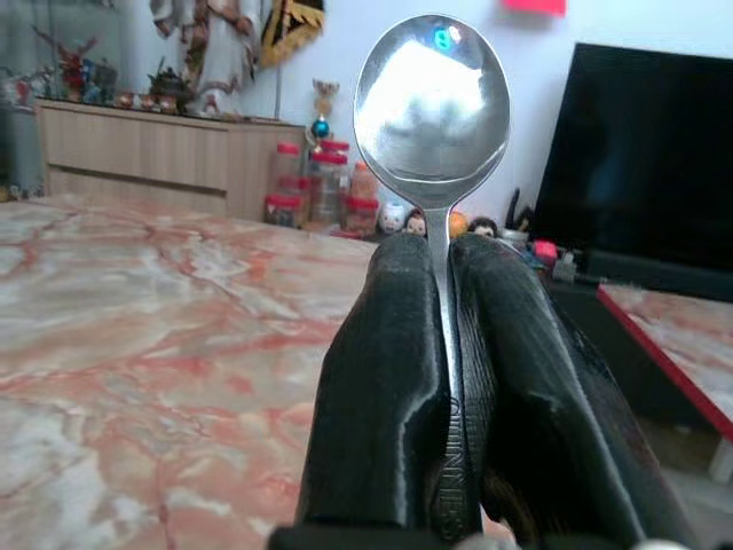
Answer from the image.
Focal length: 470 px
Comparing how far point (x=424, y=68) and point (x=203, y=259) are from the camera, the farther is point (x=203, y=259).
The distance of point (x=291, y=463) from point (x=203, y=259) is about 39 centimetres.
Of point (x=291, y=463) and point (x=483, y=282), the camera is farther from point (x=291, y=463).
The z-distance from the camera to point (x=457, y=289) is 9 centimetres.
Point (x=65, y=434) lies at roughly 27 centimetres from the camera.
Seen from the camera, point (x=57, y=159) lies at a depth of 119 centimetres.
